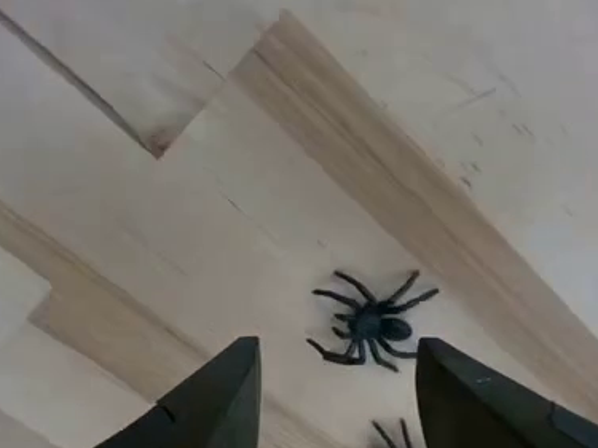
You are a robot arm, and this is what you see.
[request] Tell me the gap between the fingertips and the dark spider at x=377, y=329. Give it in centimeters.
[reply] 3cm
